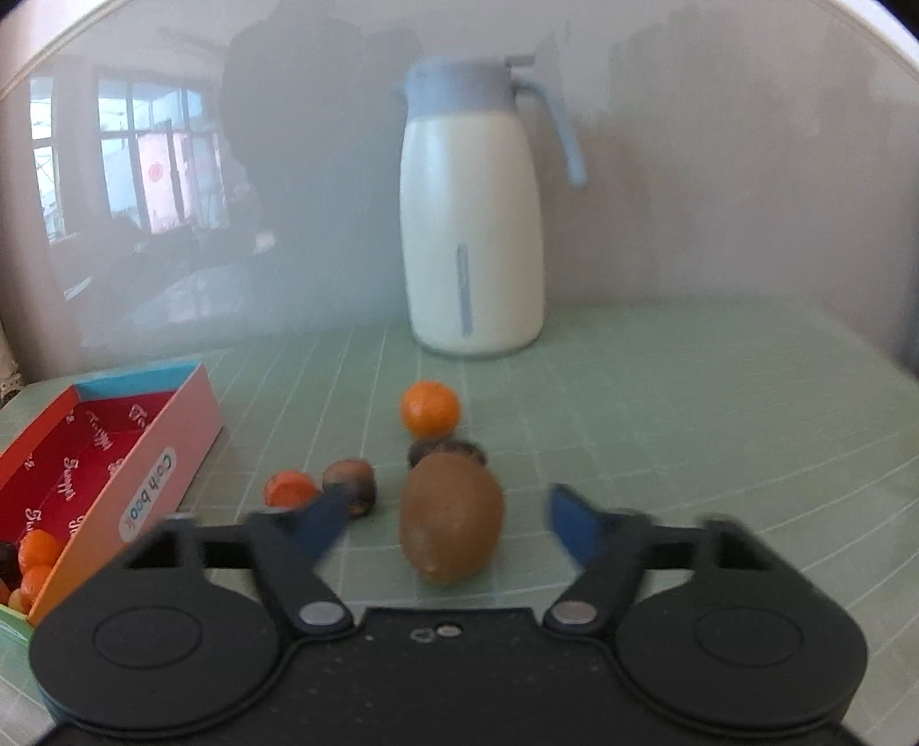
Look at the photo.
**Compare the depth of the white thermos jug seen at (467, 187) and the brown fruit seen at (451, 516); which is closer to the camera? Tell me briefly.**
The brown fruit is nearer the lens.

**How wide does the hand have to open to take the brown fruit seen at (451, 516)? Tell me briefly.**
Something like 4.2 centimetres.

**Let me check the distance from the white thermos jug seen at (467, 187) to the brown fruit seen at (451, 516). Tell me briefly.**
It's about 24.7 centimetres.

